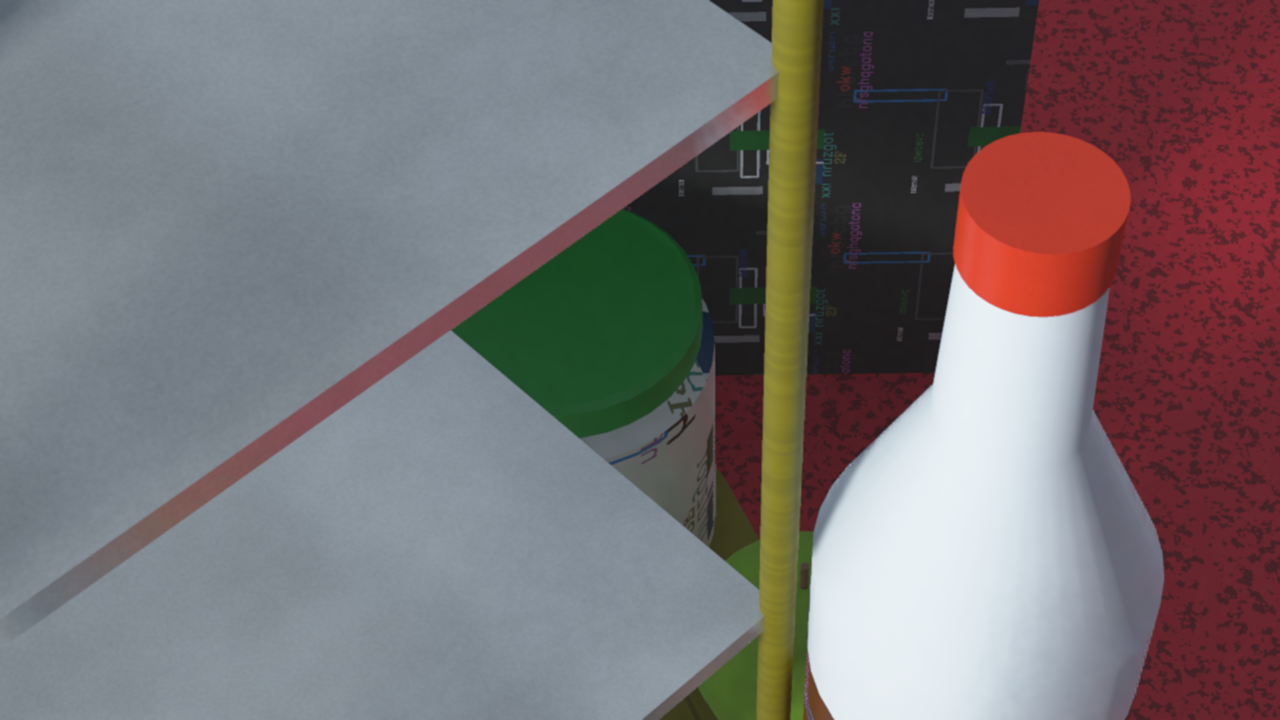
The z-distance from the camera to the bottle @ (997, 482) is 44 centimetres.
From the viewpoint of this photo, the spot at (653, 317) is 64 centimetres away.
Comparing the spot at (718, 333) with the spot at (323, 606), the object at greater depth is the spot at (718, 333).
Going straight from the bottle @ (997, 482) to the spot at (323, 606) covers 16 centimetres.
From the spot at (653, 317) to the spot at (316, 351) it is 30 centimetres.
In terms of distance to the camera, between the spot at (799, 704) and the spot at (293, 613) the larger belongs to the spot at (799, 704).
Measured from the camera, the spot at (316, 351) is 34 centimetres away.
